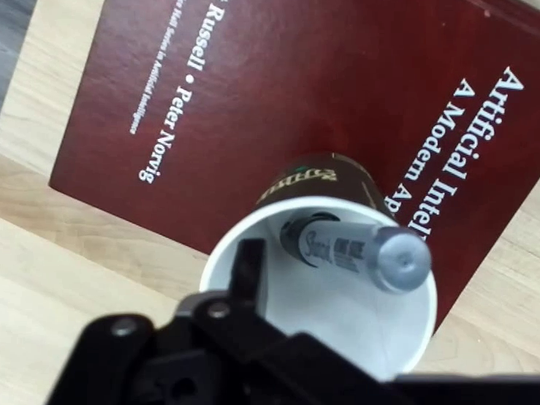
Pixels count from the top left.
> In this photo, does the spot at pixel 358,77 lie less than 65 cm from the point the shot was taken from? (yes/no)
yes
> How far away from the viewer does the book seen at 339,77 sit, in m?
0.272
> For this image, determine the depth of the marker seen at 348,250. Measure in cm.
17.7
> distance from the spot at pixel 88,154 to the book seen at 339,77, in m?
0.143
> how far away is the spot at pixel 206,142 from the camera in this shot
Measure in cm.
29.3
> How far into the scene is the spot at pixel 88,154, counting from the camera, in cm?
30.3
